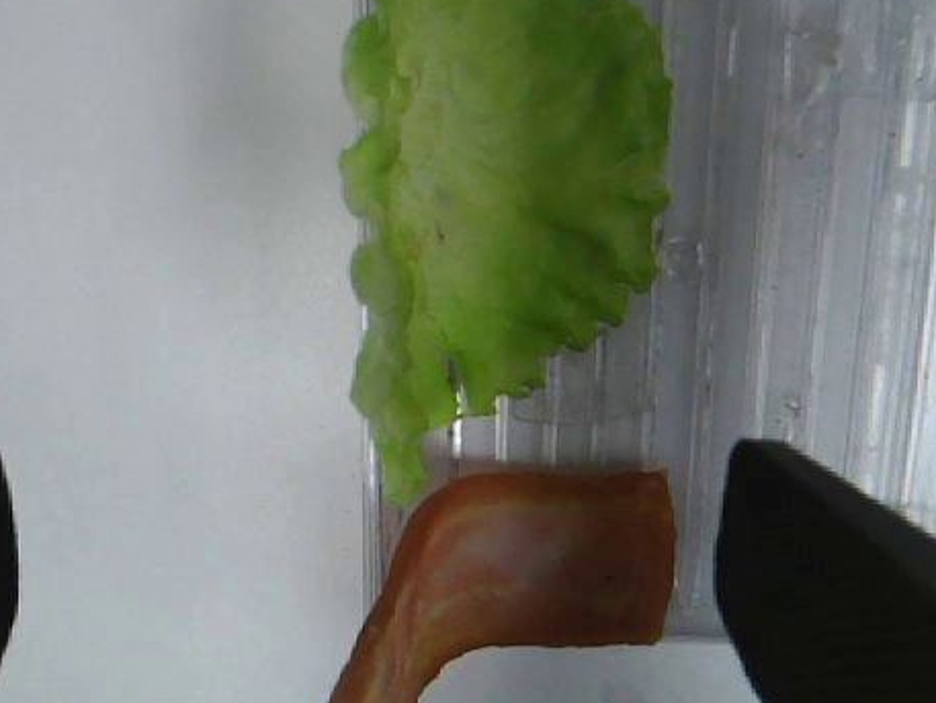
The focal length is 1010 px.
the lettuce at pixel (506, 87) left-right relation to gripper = right
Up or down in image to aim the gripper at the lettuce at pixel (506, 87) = up
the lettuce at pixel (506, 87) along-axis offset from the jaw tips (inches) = 3.9
